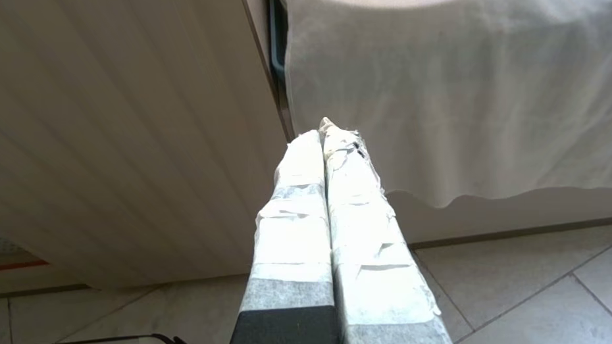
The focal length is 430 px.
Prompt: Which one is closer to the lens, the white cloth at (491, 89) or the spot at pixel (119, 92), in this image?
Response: Looks like the spot at pixel (119, 92).

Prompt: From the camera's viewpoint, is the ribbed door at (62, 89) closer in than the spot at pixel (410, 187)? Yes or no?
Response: Yes

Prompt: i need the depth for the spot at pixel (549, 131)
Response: I'd say 447 millimeters.

